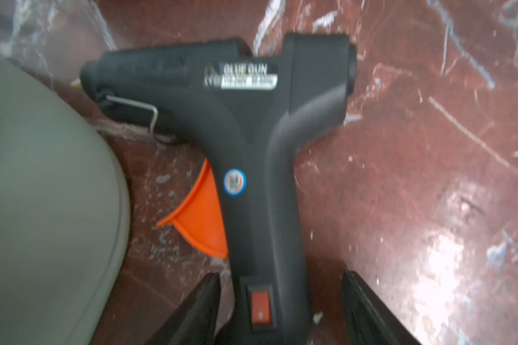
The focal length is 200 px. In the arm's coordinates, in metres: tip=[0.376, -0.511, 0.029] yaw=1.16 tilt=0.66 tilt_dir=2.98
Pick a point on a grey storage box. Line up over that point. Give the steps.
Grey storage box: pixel (54, 206)
Where the gripper would land: (280, 279)
Gap right in the picture ≈ -0.082 m
Gap up in the picture ≈ 0.033 m
Picture right, in the arm's axes = (cos(yaw), sin(yaw)) = (cos(1.16), sin(1.16)) = (0.399, 0.917)
Picture up, in the arm's axes = (-sin(yaw), cos(yaw)) = (-0.917, 0.399)
Move = gap right · picture right + gap up · picture up = -0.082 · (0.399, 0.917) + 0.033 · (-0.917, 0.399) = (-0.063, -0.062) m
Target = tip + move = (0.376, -0.511) + (-0.063, -0.062) = (0.313, -0.573) m
Length of the move = √((-0.063)² + (-0.062)²) = 0.088 m
Lined up before the move (within 0.02 m)? 0.088 ≥ 0.02, so no
